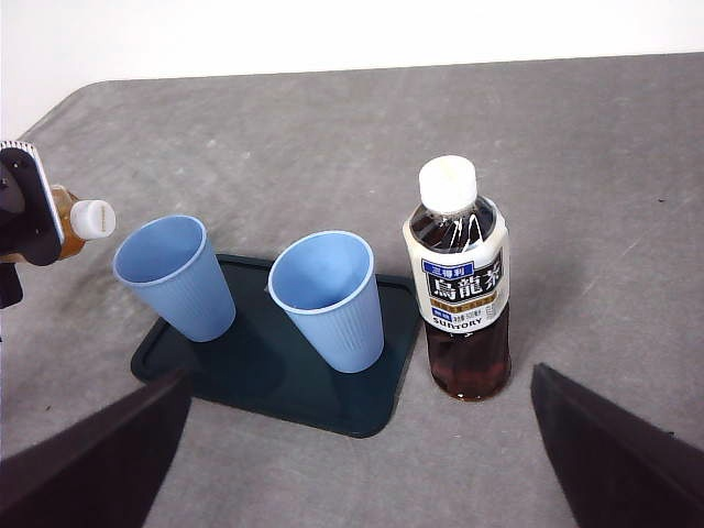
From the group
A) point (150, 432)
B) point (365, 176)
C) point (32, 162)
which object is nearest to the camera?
point (150, 432)

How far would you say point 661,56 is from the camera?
0.65 m

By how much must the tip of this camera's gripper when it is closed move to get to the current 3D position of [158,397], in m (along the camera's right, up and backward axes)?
(-0.044, 0.001, 0.018)

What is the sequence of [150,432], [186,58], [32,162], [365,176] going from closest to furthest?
[150,432] < [32,162] < [365,176] < [186,58]

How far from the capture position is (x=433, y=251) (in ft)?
0.92

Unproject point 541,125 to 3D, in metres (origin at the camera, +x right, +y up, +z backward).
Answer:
(0.220, 0.166, -0.606)

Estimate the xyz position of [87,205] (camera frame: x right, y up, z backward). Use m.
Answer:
(-0.194, 0.041, -0.355)

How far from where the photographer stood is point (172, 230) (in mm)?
460

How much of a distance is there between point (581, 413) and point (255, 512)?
342 mm

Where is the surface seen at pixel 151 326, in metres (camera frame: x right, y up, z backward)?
(-0.218, -0.067, -0.518)

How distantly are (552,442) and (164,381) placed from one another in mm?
87

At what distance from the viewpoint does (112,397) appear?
1.536 feet

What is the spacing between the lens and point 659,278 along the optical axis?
43.6cm

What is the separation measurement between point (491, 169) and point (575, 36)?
26.2 cm

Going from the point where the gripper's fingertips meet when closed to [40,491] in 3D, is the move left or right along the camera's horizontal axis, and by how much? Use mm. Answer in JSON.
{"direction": "left", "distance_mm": 48}

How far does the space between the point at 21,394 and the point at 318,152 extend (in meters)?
0.43

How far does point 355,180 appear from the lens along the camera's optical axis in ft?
2.00

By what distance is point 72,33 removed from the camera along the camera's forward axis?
2.896ft

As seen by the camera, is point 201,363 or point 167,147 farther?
point 167,147

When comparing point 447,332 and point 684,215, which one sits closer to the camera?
point 447,332

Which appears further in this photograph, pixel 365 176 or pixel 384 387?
pixel 365 176

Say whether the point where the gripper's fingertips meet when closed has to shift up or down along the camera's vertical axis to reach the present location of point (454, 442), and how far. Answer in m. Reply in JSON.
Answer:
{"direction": "down", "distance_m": 0.108}

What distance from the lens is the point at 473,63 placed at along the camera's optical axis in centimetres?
73.5

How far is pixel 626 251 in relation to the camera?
0.46m

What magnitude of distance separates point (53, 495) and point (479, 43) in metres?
0.76

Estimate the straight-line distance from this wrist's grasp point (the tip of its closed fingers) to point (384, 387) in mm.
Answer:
301

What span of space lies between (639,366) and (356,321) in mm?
224
